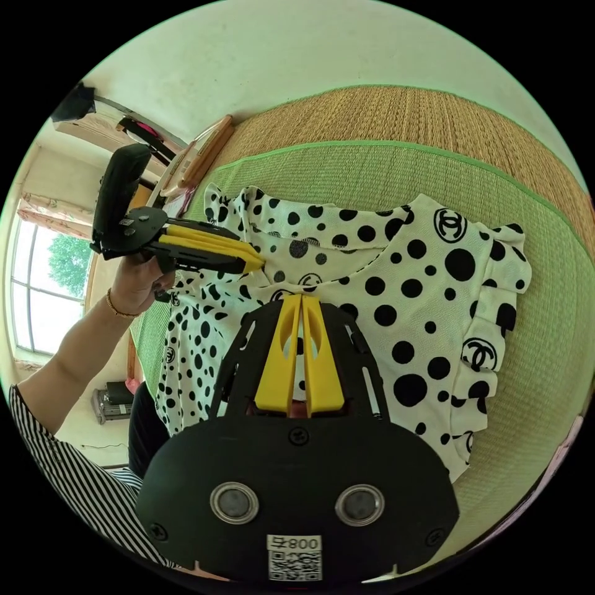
### Please tell me the depth of the surface at x=450, y=291 as seen from the camera. Use meters.
roughly 0.118 metres

### Range to the surface at x=261, y=267? Use meters.
roughly 0.208 metres

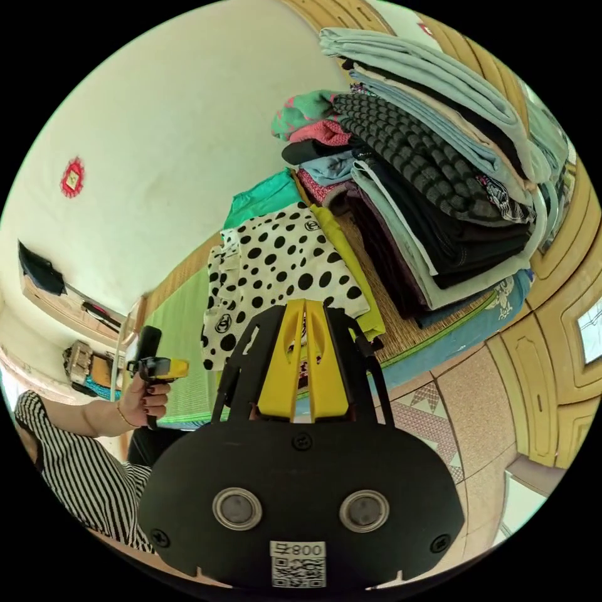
### Please tell me the depth of the surface at x=397, y=256 as seen from the camera. Use meters.
roughly 0.273 metres

### Range to the surface at x=400, y=336? Use meters.
roughly 0.291 metres

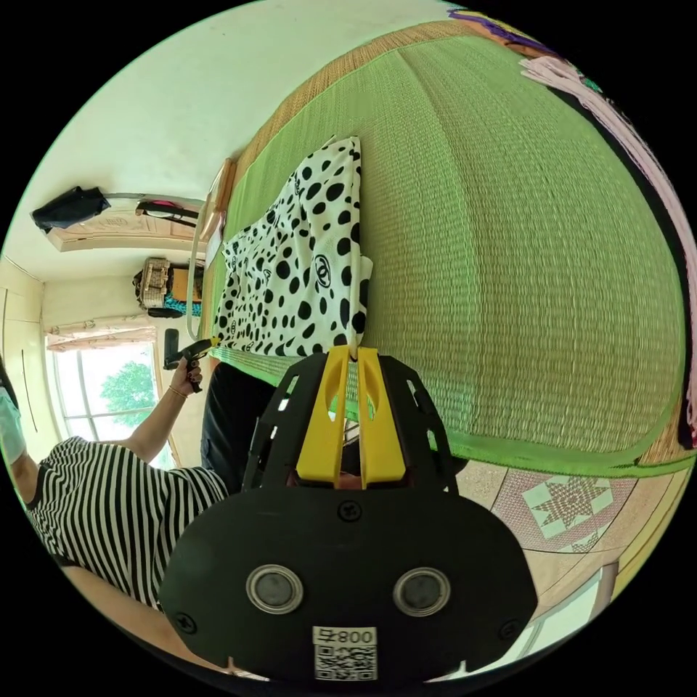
### Please tell me the depth of the surface at x=394, y=288 as seen from the camera. Use meters.
roughly 0.177 metres

### Range to the surface at x=312, y=465? Use meters.
roughly 0.061 metres

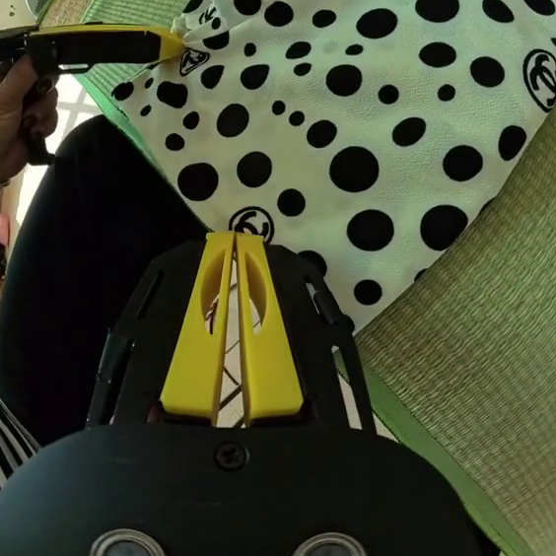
### Please tell me the depth of the surface at x=392, y=263 as seen from the camera. Use meters.
roughly 0.140 metres

### Range to the surface at x=209, y=469? Use meters.
roughly 0.046 metres

